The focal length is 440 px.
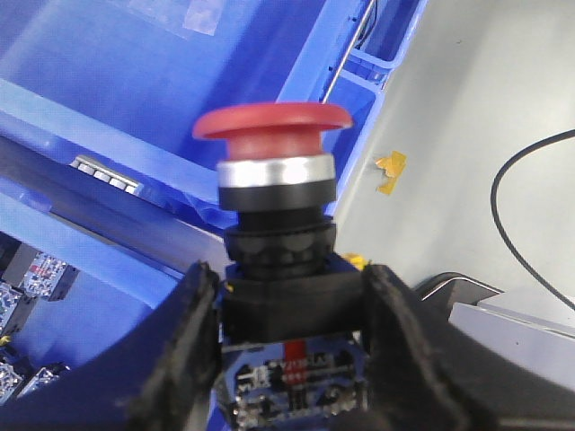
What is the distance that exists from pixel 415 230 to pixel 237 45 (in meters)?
0.813

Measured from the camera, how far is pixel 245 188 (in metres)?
0.106

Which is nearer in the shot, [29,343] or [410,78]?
[29,343]

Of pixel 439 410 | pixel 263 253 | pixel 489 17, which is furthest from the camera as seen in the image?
pixel 489 17

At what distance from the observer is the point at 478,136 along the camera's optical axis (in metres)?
1.158

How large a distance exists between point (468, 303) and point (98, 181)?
87.7cm

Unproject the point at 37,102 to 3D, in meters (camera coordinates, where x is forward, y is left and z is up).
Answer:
(0.220, 0.123, 0.046)

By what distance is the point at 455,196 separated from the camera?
112.3cm

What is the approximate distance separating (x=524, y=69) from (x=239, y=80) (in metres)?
1.070

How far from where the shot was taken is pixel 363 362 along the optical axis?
0.069 meters

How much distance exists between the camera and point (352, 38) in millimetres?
417

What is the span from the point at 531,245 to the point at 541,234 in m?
0.039

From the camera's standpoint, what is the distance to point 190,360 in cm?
8.5

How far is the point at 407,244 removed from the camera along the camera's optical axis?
3.597 feet

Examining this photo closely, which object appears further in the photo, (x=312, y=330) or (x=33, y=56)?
(x=33, y=56)

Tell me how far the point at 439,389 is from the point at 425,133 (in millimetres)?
1159

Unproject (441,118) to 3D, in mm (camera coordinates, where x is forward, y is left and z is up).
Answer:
(1172, -404, 208)

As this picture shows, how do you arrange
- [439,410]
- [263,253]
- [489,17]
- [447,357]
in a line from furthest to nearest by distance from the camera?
[489,17] > [263,253] > [447,357] > [439,410]

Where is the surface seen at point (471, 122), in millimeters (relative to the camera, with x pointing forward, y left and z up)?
(1167, -479, 195)

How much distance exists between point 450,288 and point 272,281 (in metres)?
0.993

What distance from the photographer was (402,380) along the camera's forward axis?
6.3 cm

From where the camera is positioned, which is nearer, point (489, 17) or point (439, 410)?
point (439, 410)

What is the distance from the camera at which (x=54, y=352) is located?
0.339 meters
